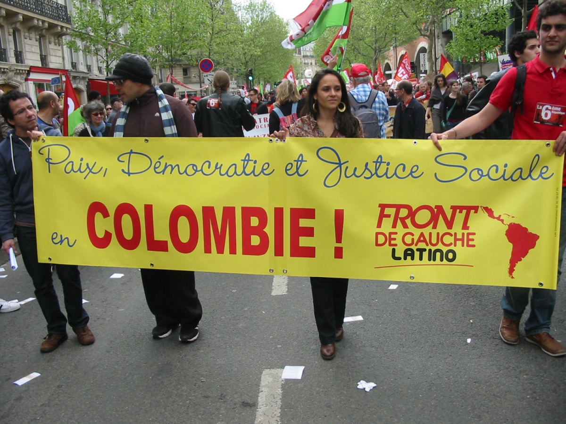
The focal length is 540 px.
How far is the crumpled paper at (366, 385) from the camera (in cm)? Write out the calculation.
Endpoints: (357, 383), (375, 386)
Actual size ≈ 11.5 cm
Size in pixels = √((375 - 357)² + (386 - 383)²) = 18 px
Distance from the camera = focal length × actual size / size in pixels = 540 × 11.5 / 18 = 345.0 cm
